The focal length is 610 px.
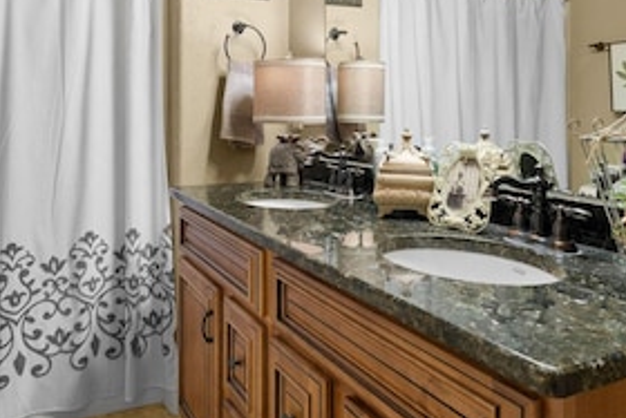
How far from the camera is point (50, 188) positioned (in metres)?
2.28

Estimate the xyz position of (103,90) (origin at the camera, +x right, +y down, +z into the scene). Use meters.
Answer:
(-0.81, -0.46, 2.27)

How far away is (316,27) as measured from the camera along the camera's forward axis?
2.24m

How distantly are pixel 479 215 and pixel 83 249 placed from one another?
60.1 inches

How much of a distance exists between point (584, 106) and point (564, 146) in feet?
0.36

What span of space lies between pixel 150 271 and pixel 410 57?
1.31 metres

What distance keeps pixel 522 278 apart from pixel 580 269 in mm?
131

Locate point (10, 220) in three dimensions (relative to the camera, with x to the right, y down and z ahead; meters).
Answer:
(-1.11, 0.03, 2.23)

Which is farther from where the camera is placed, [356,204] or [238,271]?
[356,204]

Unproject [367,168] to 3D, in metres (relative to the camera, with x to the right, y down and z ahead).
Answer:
(0.18, -0.14, 2.03)

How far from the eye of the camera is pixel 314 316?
4.08 feet

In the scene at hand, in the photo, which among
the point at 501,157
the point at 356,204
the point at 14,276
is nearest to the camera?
the point at 501,157

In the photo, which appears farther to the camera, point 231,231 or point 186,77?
point 186,77

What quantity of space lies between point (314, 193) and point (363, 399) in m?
1.12

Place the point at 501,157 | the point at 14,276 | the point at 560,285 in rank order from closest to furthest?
the point at 560,285 < the point at 501,157 < the point at 14,276

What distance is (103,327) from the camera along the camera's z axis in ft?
7.95

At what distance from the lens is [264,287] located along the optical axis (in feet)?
4.77

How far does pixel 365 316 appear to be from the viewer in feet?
3.52

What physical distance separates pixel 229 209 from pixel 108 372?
3.64ft

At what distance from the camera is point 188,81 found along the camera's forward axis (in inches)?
90.3

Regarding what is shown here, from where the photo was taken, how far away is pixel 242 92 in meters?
2.31

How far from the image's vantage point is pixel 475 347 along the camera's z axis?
32.7 inches

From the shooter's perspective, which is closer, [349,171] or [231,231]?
[231,231]
